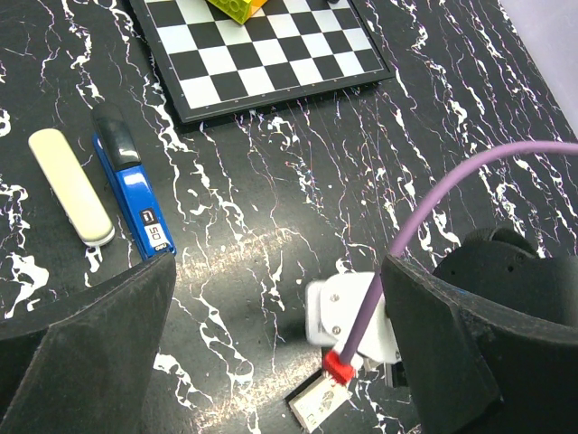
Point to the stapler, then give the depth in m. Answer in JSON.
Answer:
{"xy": [135, 194], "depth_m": 0.315}

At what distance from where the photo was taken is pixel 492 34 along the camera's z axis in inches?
25.80

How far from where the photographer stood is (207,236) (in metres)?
0.371

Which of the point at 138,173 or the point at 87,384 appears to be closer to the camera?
the point at 87,384

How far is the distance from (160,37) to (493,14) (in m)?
0.643

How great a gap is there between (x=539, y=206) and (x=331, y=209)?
37.5cm

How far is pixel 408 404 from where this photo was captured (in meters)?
0.392

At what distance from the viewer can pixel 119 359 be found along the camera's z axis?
0.099 meters

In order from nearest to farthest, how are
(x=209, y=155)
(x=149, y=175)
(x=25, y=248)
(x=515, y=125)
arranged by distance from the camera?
1. (x=25, y=248)
2. (x=149, y=175)
3. (x=209, y=155)
4. (x=515, y=125)

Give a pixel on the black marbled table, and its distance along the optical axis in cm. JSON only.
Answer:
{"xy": [433, 163], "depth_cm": 51.0}

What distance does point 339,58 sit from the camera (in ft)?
1.568

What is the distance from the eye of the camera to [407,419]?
1.268 feet

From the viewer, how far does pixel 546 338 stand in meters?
0.062

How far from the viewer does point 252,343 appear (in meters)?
0.355

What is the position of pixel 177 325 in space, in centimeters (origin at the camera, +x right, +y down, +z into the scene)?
(-10.0, 10.1, 33.7)

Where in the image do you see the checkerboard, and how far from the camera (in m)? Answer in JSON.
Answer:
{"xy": [271, 54], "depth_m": 0.441}

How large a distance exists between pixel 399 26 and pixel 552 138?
340 millimetres

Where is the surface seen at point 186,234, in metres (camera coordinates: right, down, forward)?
(-0.099, 0.015, 0.365)

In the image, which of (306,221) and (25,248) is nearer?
(25,248)

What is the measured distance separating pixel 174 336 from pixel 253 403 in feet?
0.327
